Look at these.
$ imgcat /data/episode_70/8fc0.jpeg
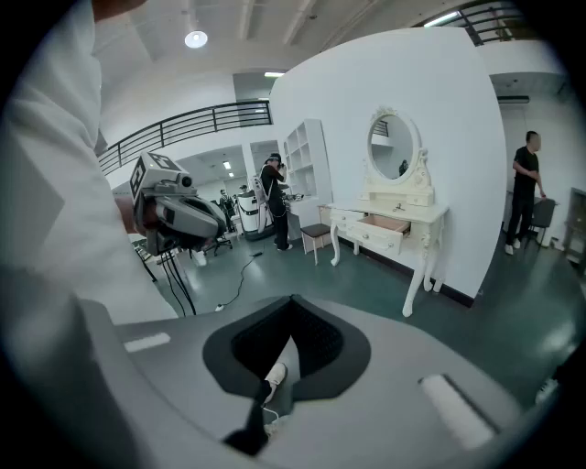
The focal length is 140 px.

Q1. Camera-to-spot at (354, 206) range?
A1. Approximately 45 inches.

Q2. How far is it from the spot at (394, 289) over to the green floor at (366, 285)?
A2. Approximately 11 inches.

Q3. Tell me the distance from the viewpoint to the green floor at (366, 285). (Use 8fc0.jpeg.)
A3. Approximately 49 inches.

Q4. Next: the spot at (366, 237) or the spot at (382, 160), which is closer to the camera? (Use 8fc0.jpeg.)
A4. The spot at (366, 237).

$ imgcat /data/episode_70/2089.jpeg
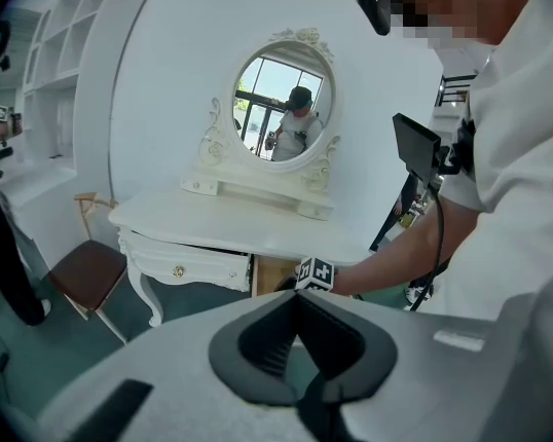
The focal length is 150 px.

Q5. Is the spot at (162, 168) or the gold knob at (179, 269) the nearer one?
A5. The gold knob at (179, 269).

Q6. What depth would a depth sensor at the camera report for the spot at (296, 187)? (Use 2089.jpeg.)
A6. Approximately 32 inches.

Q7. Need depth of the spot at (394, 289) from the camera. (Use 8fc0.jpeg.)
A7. Approximately 43 inches.

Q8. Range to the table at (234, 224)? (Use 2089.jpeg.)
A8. Approximately 22 inches.

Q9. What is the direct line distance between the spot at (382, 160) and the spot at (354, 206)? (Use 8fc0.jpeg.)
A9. Approximately 23 inches.

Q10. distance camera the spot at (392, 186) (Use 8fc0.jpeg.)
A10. Approximately 42 inches.

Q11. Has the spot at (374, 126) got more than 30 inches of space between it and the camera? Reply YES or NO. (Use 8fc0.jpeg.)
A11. YES.

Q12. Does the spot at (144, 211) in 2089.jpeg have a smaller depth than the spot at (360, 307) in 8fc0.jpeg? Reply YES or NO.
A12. YES.

